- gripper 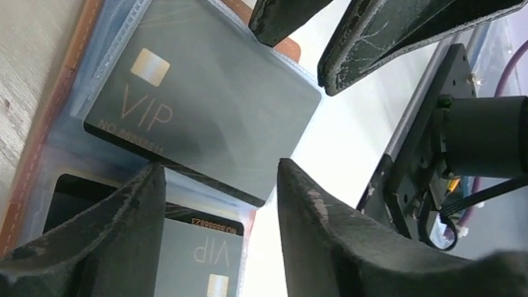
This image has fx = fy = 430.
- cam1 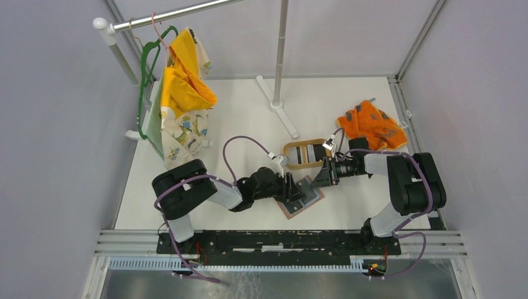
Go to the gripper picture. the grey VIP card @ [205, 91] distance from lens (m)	0.145
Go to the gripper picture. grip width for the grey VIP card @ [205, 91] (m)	0.055
